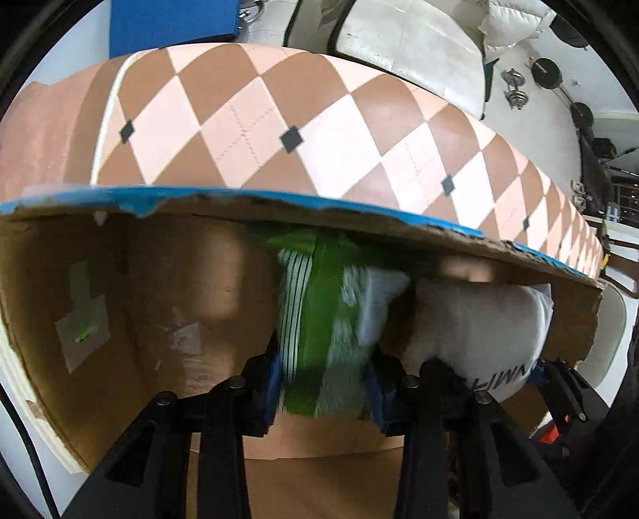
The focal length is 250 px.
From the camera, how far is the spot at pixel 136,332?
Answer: About 5.2 in.
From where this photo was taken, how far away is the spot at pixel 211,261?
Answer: About 5.2 in.
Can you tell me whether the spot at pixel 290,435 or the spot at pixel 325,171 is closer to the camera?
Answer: The spot at pixel 325,171.
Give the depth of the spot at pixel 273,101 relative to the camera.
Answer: About 4.6 in.
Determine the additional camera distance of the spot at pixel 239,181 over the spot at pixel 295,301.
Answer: About 0.9 in.
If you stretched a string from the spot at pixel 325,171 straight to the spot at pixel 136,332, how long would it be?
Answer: About 6.7 in.
